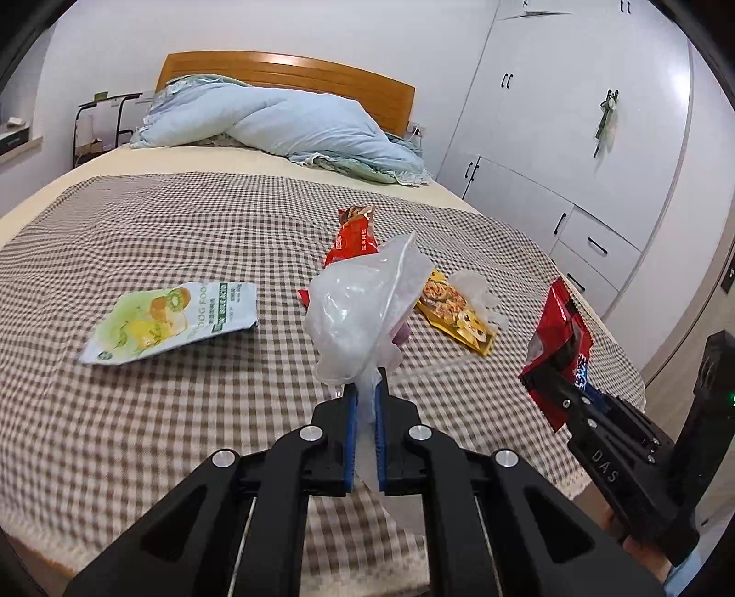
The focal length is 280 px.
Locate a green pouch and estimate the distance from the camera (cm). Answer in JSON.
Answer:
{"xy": [169, 321], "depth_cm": 23.4}

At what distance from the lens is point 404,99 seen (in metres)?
1.587

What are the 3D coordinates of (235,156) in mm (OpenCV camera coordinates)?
(-494, -587, 900)

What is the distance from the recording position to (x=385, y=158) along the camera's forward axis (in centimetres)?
100.8

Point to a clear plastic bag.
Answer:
(359, 312)

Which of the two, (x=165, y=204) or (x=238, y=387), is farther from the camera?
(x=165, y=204)

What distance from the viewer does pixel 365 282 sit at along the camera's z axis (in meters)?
0.112

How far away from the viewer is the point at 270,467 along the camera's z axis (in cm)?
6.1

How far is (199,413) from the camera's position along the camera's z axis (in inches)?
7.08

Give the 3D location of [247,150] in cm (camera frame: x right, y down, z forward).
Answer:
(-50.3, -68.8, 101.7)

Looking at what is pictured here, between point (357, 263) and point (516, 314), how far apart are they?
1.472 ft

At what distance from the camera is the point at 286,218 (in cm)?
47.3

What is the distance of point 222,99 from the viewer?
0.949 metres

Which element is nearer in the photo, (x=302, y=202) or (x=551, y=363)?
(x=551, y=363)

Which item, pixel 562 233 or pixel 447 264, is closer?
pixel 447 264

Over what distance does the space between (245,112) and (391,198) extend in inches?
32.57

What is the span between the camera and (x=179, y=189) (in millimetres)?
522

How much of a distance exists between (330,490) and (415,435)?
0.095 feet

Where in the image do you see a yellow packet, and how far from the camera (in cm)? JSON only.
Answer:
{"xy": [454, 312], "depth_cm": 37.5}

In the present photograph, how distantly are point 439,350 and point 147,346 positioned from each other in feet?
1.036
